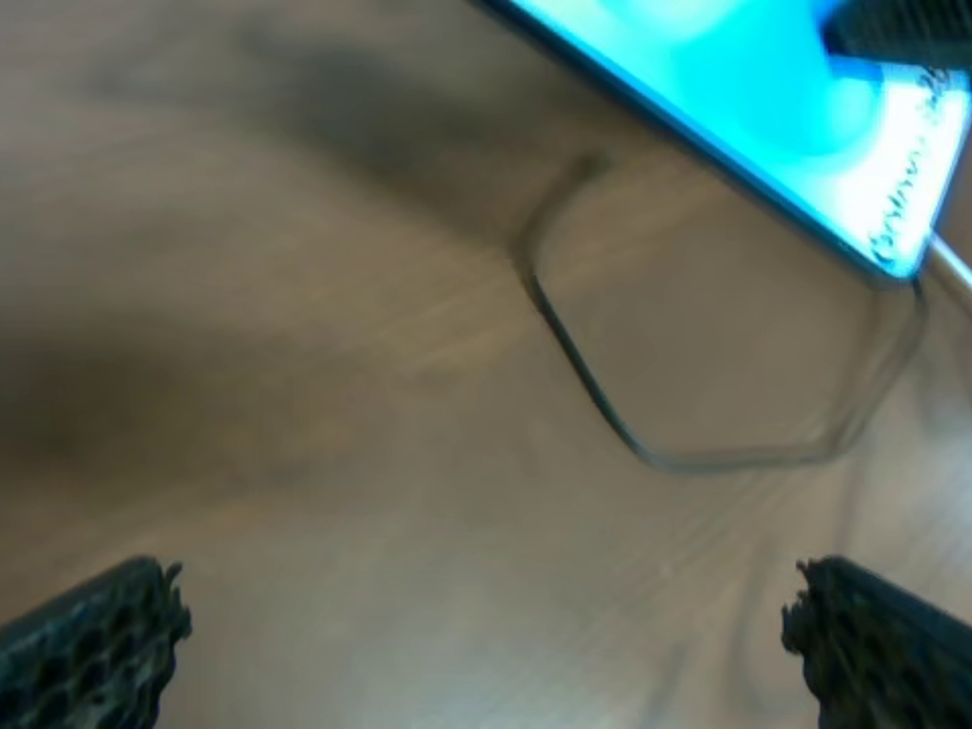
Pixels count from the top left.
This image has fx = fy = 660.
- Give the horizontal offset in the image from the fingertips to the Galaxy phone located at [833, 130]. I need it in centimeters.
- right 9.6 cm
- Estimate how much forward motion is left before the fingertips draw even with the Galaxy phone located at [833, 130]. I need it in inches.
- about 4.6 in
